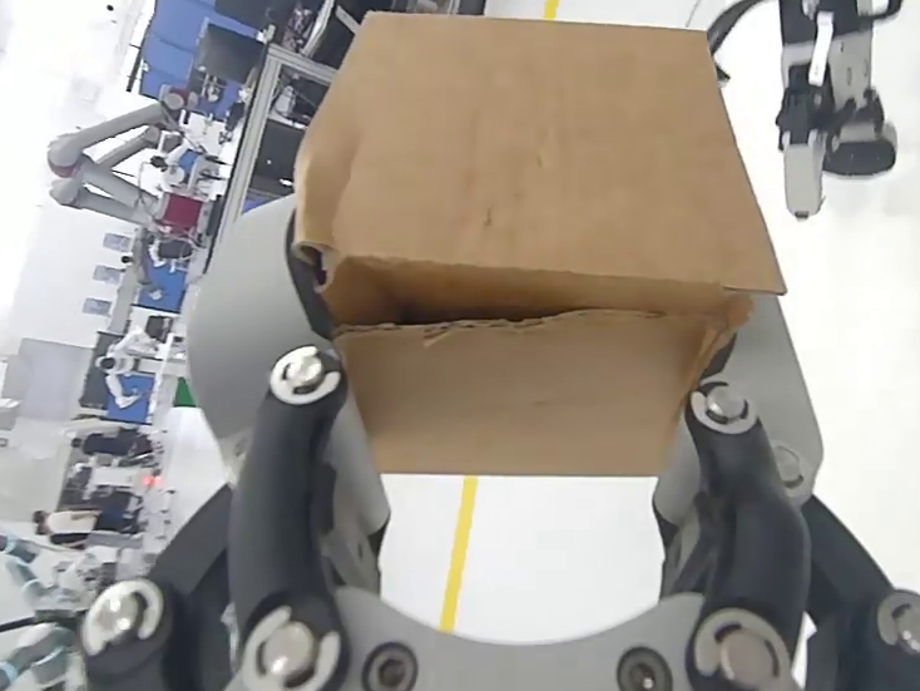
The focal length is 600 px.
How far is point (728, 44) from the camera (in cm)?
74.4
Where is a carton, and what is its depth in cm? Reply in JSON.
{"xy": [537, 212], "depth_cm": 10.4}
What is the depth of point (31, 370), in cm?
639.8
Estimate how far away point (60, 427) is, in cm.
657.2
